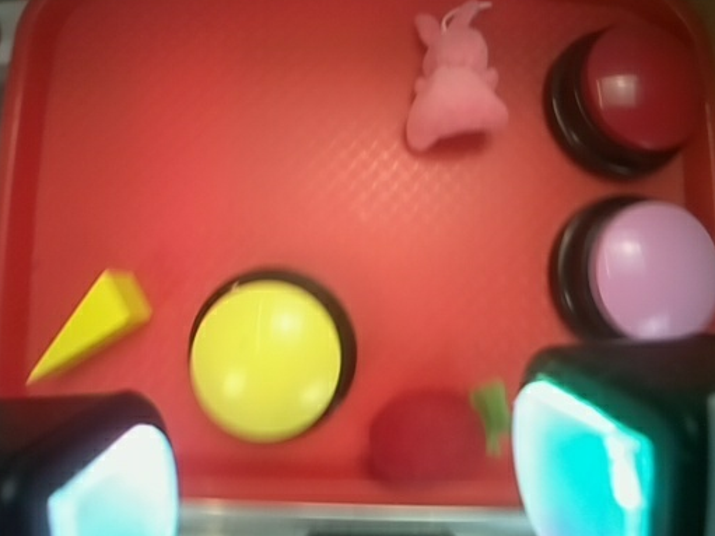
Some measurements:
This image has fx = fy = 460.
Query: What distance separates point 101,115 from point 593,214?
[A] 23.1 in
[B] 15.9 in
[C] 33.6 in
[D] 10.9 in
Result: D
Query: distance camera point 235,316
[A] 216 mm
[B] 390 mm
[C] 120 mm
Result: A
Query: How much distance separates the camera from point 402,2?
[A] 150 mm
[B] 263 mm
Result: B
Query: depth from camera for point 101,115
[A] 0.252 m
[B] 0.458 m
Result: A
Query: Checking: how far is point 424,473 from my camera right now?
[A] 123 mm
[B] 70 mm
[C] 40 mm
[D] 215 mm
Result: D
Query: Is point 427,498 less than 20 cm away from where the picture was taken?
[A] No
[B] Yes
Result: A
